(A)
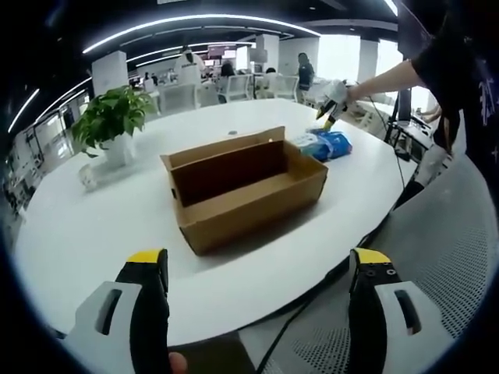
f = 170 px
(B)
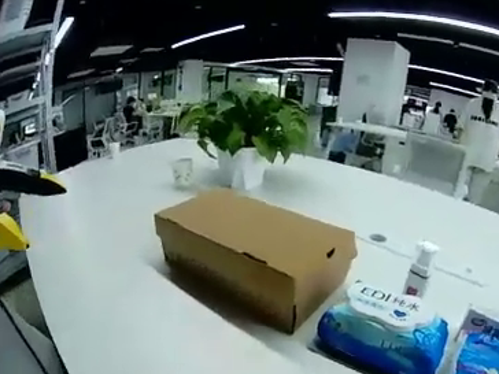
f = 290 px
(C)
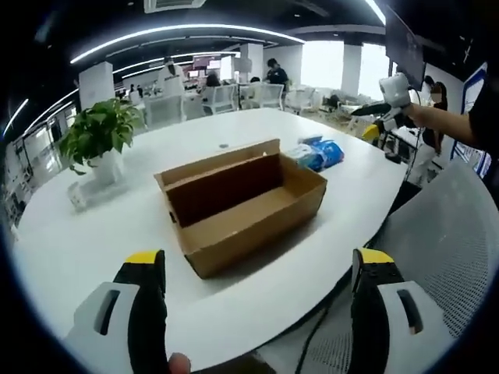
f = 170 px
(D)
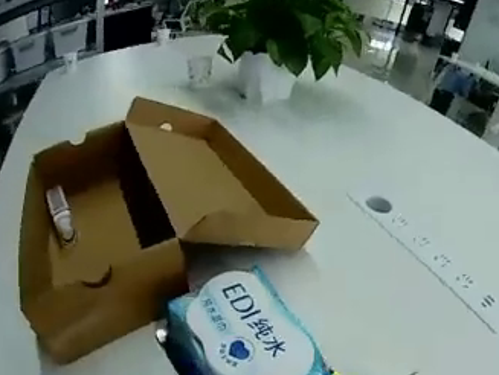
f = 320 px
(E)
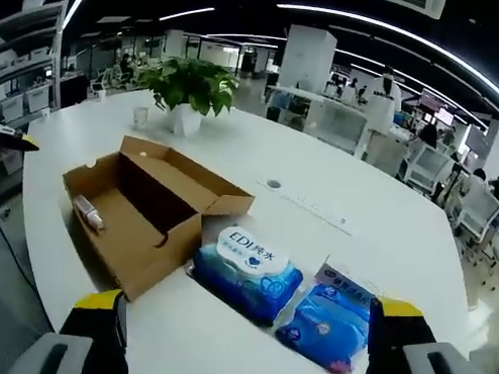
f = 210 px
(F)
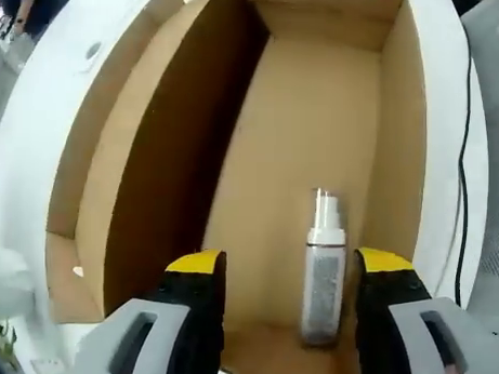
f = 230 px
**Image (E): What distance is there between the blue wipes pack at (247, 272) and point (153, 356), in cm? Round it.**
The distance is about 17 centimeters.

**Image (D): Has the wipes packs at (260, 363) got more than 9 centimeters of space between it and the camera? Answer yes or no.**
Yes

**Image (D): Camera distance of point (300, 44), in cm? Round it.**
66 centimeters, roughly.

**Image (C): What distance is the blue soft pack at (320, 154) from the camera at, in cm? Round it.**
Depth: 49 centimeters.

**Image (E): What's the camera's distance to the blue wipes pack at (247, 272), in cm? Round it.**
26 centimeters or so.

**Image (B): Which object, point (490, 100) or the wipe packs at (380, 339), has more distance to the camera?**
Point (490, 100), by depth.

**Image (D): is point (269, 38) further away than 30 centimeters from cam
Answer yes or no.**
Yes

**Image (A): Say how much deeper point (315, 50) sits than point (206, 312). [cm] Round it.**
404 centimeters, approximately.

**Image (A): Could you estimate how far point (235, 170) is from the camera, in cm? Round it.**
Its depth is about 38 centimeters.

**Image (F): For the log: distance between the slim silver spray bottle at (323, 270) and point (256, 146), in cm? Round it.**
About 11 centimeters.

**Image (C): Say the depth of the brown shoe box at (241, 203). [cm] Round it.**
Depth: 39 centimeters.

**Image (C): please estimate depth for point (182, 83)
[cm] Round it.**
Depth: 222 centimeters.

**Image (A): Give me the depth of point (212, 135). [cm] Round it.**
Roughly 65 centimeters from the viewpoint.

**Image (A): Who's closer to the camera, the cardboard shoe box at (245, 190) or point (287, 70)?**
The cardboard shoe box at (245, 190) is nearer the lens.

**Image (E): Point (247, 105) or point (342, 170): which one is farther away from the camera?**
Point (247, 105), I'd say.

